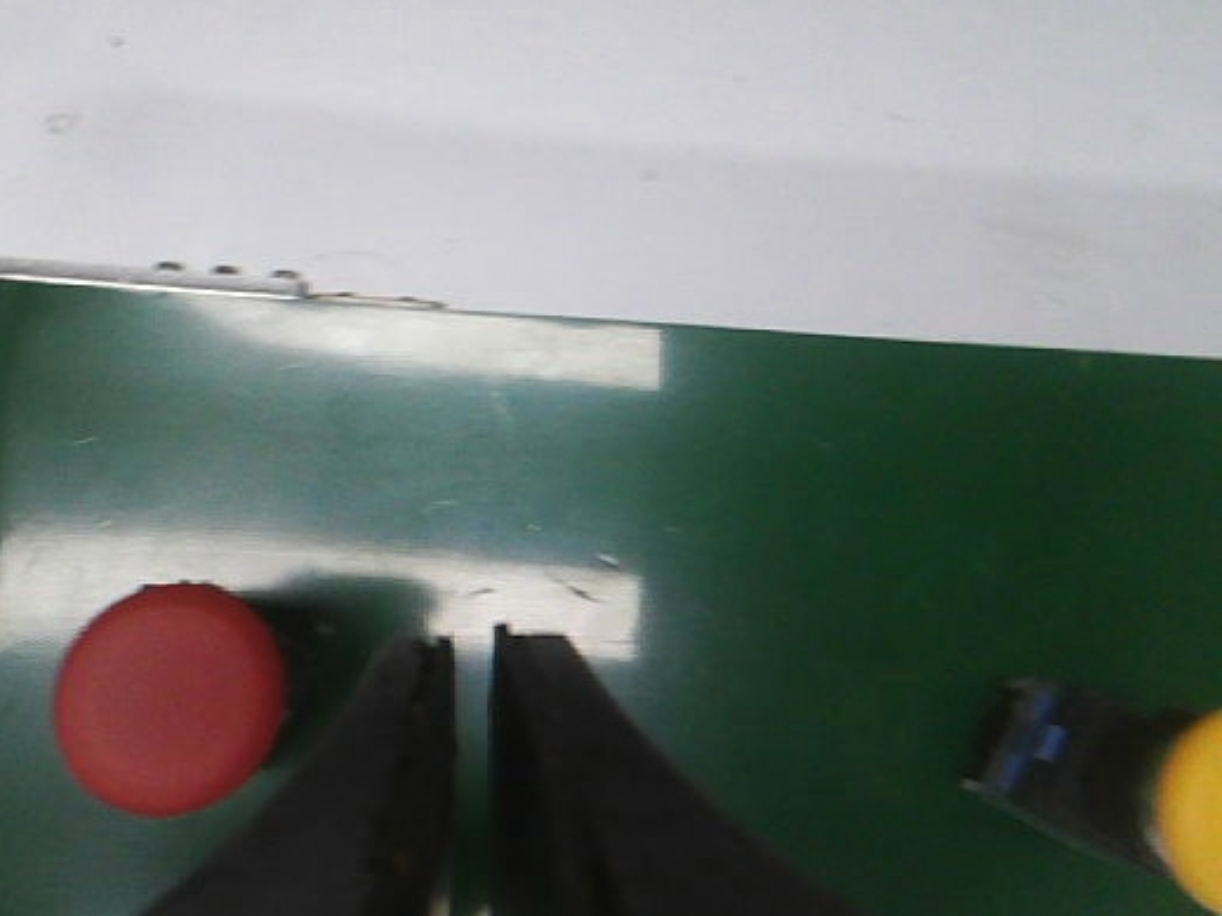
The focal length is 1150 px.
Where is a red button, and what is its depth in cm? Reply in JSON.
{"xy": [173, 681], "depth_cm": 19.4}
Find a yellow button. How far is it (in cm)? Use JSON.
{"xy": [1187, 804], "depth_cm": 21.2}
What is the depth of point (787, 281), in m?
0.353
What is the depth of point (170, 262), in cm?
33.9
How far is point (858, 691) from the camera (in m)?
0.272
